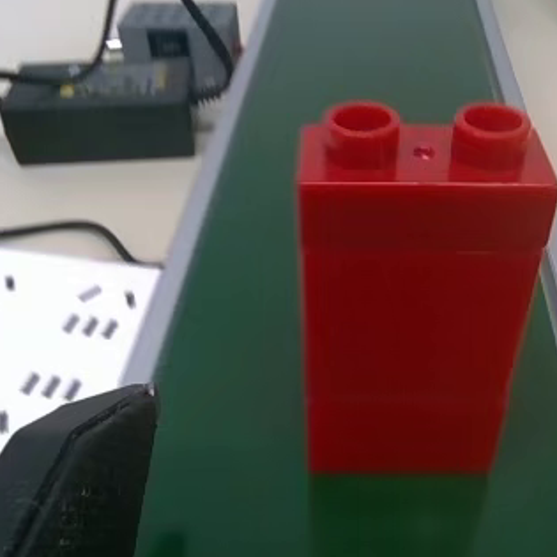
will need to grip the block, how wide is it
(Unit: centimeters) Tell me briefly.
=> Roughly 3.1 cm.
